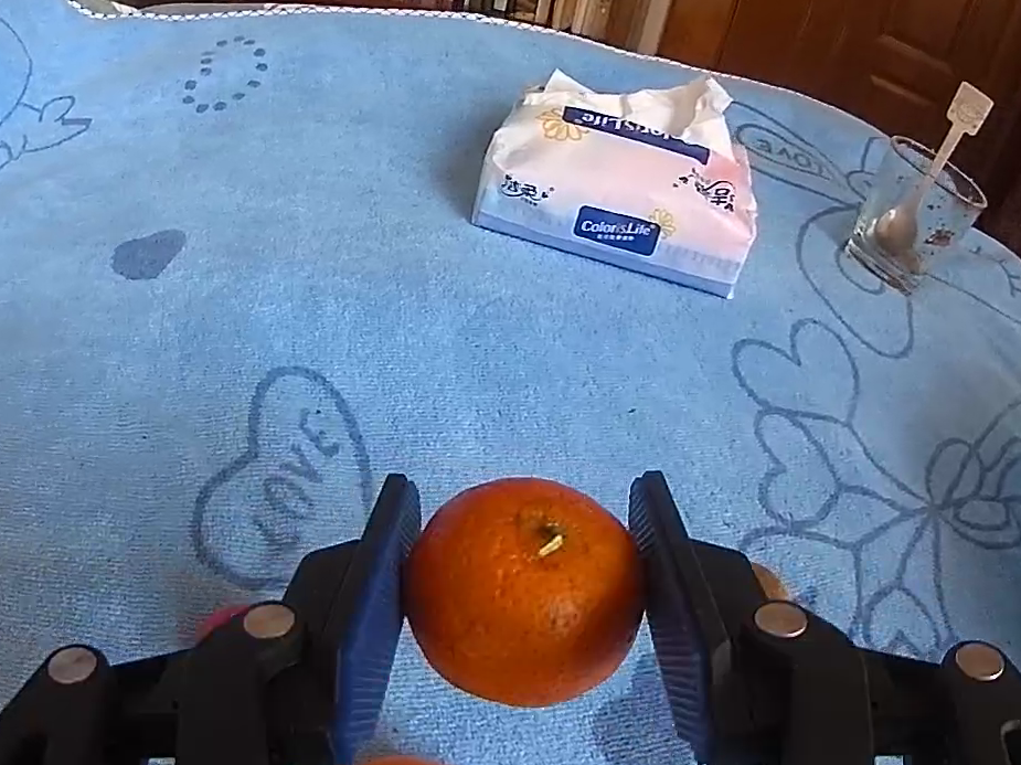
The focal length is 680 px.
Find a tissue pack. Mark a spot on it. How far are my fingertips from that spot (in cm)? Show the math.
Where the fingertips would meet: at (524, 495), depth ≈ 13.1 cm
Tissue pack: at (626, 179), depth ≈ 29.2 cm
Ahead = object depth − fingertip depth = 29.2 − 13.1 = 16.1 cm
Right of the fingertips ≈ 4.5 cm
Down from the fingertips ≈ -9.6 cm
Straight-line distance = √(ahead² + right² + down²) = √(16.1² + 4.5² + (-9.6)²) = 19.3 cm
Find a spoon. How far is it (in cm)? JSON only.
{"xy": [895, 230], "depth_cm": 35.6}
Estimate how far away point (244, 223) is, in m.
0.276
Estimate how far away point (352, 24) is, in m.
0.410
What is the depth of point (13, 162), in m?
0.275
